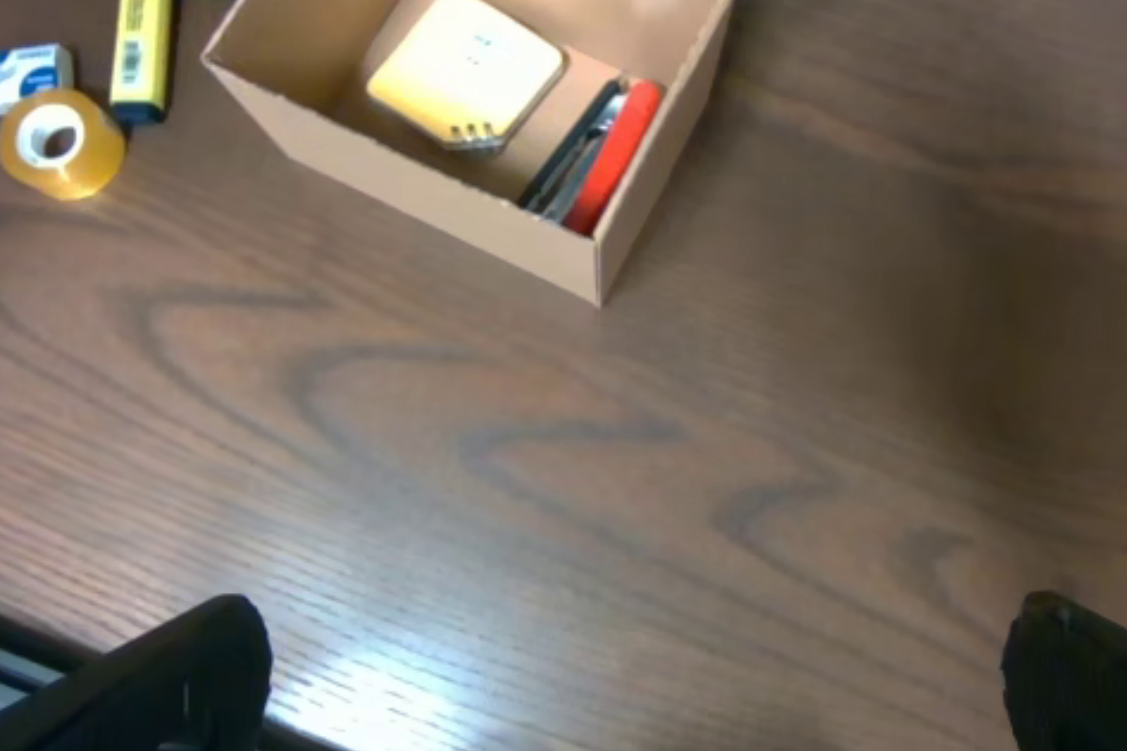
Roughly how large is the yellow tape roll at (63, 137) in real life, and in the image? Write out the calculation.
Physical span ≈ 5.4 cm
Edges: (27, 185), (93, 104)
Span in pixels = √((93 - 27)² + (185 - 104)²) = 104 px
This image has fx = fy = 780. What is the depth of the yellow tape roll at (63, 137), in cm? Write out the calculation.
Depth = focal length · physical span / span in pixels = 780 · 5.4 / 104 = 40.5 cm
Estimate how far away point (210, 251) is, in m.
0.411
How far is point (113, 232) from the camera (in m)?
0.411
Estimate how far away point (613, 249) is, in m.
0.370
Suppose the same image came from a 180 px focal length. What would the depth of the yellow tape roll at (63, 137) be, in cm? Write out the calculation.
Depth = focal length · physical span / span in pixels = 180 · 5.4 / 104 = 9.3 cm
